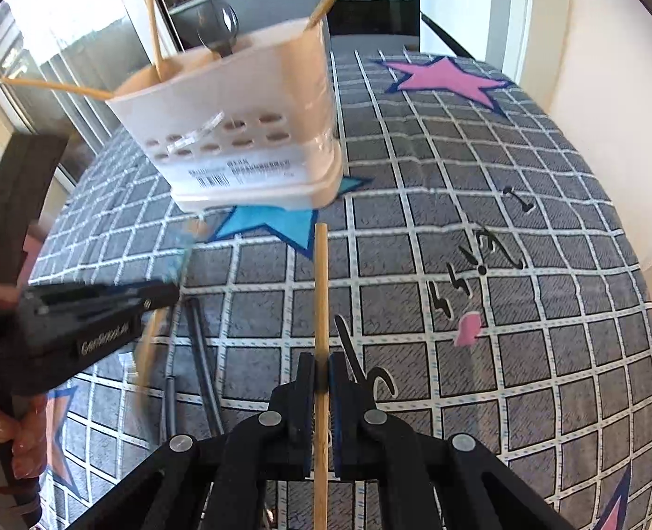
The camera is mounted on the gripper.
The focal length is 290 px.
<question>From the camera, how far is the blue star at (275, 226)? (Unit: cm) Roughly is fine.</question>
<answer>22</answer>
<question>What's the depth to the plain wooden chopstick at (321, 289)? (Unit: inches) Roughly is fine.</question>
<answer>5</answer>
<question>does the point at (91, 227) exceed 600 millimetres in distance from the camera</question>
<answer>no</answer>
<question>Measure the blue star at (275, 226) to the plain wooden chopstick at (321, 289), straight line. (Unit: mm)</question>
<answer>100</answer>
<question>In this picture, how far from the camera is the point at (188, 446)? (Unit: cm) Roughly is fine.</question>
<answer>6</answer>
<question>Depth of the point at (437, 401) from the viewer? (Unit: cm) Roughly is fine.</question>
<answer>14</answer>
